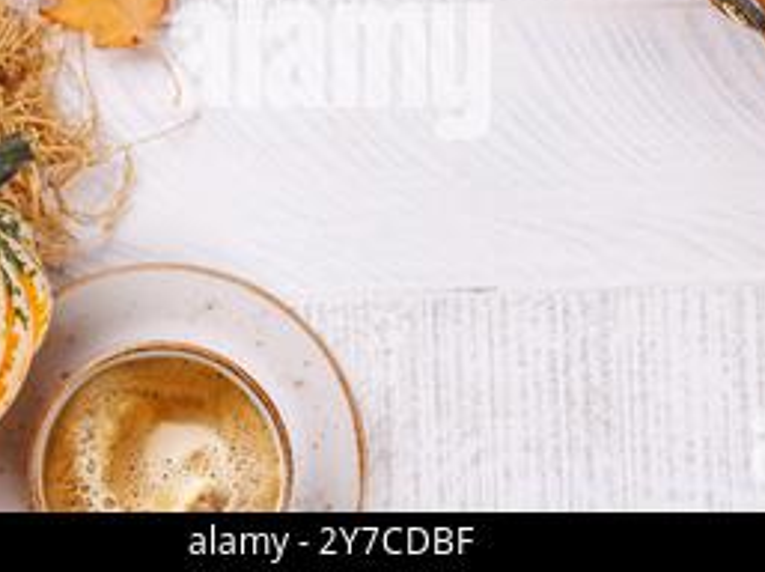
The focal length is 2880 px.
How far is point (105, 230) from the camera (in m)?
0.978
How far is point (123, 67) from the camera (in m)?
0.982
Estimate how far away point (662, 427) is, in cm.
98.5
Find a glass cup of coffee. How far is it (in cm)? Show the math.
Pixel: (162, 439)
Endpoints: (34, 439), (287, 436)
Apparent size = √((287 − 34)² + (439 − 436)²) = 253 px
Actual size ≈ 8.4 cm
Depth = focal length × actual size ÷ apparent size = 2880 × 8.4 ÷ 253 = 95.6 cm
